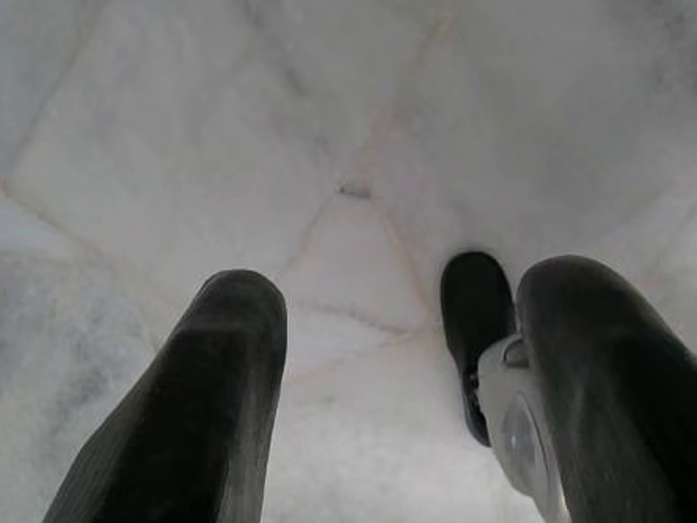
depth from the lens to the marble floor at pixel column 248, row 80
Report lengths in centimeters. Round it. 69
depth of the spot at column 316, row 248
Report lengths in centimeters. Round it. 69
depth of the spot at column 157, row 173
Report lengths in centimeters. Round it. 71
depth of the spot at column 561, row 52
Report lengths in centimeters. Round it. 65
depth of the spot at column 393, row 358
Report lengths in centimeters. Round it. 68
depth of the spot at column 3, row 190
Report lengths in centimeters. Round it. 73
